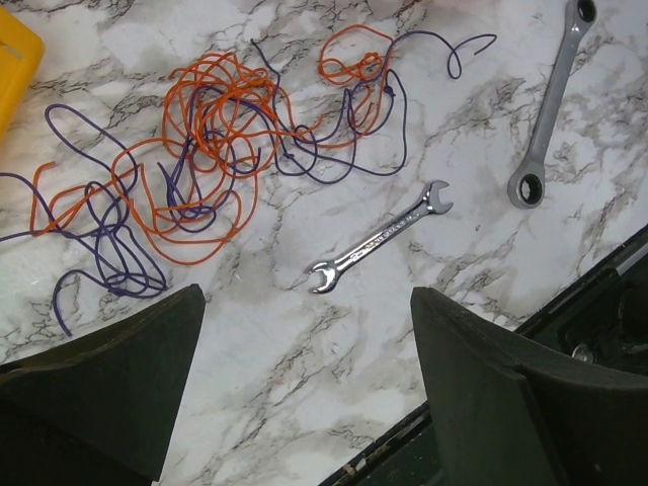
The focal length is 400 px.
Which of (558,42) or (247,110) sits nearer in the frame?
(247,110)

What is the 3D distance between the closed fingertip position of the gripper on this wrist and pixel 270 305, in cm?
14.8

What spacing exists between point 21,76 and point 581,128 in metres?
0.473

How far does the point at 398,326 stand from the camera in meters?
0.330

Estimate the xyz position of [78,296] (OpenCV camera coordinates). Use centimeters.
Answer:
(-15.6, 3.0, 24.7)

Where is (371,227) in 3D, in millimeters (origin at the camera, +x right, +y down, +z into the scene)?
(36, -17, 321)

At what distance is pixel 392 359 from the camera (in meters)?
0.329

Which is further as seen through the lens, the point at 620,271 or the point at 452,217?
the point at 620,271

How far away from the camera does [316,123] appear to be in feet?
0.995

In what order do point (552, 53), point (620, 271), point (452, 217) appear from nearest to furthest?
1. point (452, 217)
2. point (552, 53)
3. point (620, 271)

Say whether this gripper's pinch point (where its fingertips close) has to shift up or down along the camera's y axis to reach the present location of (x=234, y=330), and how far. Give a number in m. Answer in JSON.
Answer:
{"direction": "down", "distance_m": 0.040}

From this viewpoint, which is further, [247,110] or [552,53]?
[552,53]

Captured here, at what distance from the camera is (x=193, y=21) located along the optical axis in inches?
10.66

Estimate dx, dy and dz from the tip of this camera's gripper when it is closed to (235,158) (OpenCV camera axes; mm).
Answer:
(-55, -79, 119)

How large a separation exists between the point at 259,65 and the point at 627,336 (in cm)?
44.2

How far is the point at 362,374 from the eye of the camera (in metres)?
0.319

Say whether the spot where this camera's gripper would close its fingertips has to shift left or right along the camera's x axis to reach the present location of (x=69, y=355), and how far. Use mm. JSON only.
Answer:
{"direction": "left", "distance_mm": 47}

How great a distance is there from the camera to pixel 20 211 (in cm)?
23.6

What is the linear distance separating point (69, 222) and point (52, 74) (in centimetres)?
9.2

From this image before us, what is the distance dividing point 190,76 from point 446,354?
0.824 feet

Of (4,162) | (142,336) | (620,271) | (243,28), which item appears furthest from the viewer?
(620,271)

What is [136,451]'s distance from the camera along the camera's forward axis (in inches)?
3.77

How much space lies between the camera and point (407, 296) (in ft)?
1.094

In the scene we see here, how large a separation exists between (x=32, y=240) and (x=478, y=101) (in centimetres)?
36.3

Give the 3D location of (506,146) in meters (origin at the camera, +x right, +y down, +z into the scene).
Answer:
(0.170, -0.096, 0.371)

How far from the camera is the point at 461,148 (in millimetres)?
352

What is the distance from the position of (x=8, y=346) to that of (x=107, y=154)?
0.428ft
